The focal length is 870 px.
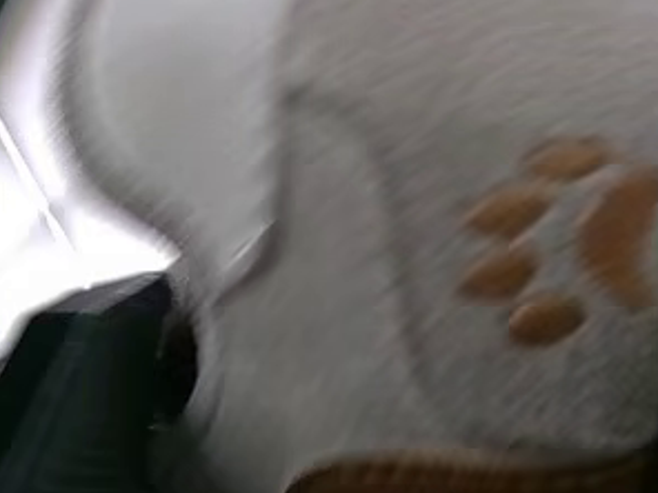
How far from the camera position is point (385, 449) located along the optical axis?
77 mm

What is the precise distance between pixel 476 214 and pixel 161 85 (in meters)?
0.035

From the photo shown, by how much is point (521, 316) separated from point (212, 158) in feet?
0.107

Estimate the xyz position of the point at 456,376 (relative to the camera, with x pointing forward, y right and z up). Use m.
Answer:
(0.075, 0.011, -0.011)

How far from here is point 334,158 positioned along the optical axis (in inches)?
3.08

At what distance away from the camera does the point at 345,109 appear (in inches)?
3.08

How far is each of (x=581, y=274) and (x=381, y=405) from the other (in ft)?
0.069

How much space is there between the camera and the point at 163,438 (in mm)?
89

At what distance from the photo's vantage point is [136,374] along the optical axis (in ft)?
0.279

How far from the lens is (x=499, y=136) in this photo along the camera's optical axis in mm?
76

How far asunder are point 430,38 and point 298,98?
0.52 inches

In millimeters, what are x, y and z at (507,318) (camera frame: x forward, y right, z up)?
(74, 15, -6)

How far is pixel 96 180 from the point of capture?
3.65 inches

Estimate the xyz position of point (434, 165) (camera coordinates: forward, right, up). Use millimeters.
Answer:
(77, 9, 7)

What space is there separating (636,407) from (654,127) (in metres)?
0.024

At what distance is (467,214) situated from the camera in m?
0.076

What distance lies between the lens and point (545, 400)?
0.074m

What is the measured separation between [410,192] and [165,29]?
32 millimetres
